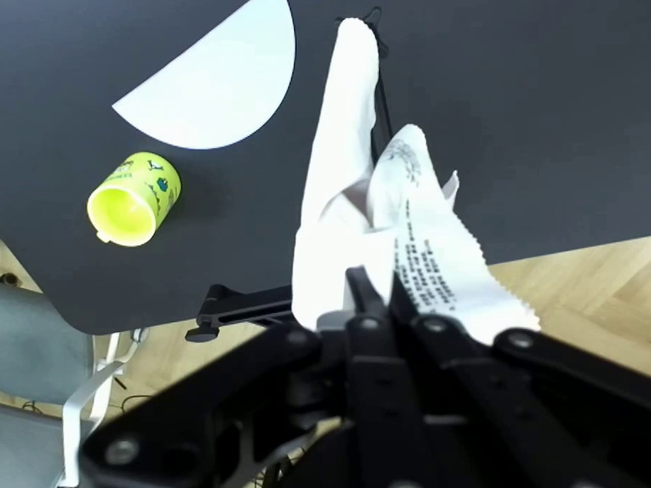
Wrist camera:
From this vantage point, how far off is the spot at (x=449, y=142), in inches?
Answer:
24.3 in or so.
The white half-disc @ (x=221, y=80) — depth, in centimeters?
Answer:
Somewhere near 60.1 cm.
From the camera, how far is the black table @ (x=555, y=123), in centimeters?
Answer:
That's 59.4 cm.
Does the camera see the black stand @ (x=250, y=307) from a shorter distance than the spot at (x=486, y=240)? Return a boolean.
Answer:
True
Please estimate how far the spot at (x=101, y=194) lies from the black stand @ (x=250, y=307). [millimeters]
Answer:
It's about 236 mm.
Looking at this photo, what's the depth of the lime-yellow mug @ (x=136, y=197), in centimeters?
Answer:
59.9 cm.
